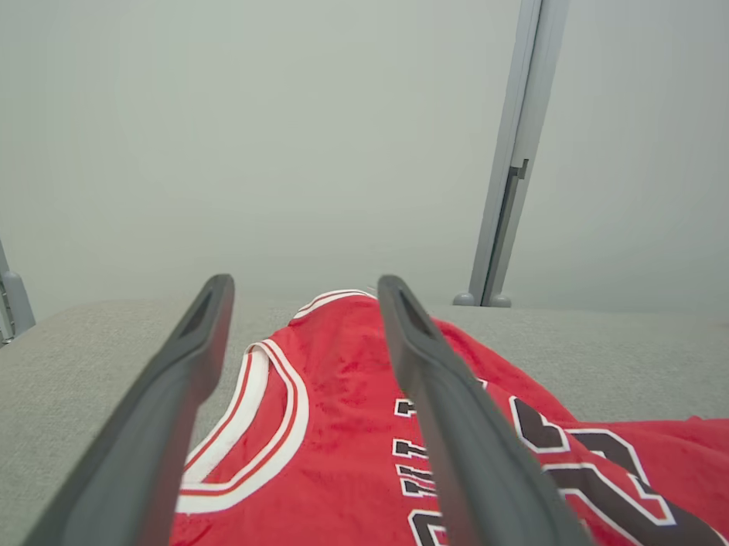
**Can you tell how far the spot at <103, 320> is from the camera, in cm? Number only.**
39.3

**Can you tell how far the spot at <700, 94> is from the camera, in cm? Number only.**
63.8

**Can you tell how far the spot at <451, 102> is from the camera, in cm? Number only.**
62.7

